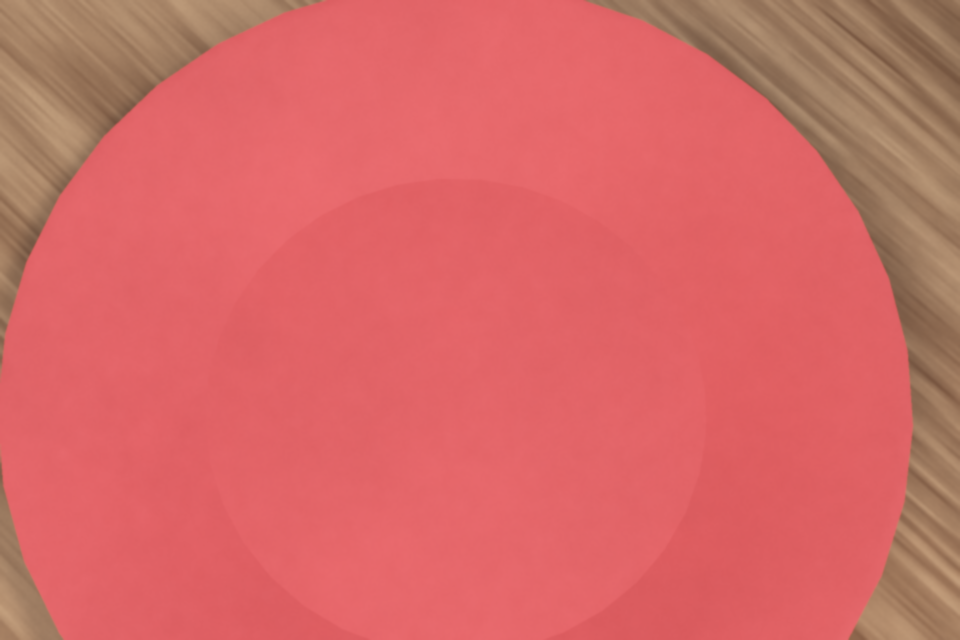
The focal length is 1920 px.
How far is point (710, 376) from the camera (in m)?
0.459
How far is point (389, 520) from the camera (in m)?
0.445
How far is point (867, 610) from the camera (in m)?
0.444
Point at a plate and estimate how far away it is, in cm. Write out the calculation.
Location: (455, 347)
Endpoints: (9, 320), (899, 320)
Span in pixels = 899 - 9 = 890 px
True span ≈ 20.5 cm
Distance from the camera = focal length * true span / span in pixels = 1920 * 20.5 / 890 = 44.2 cm
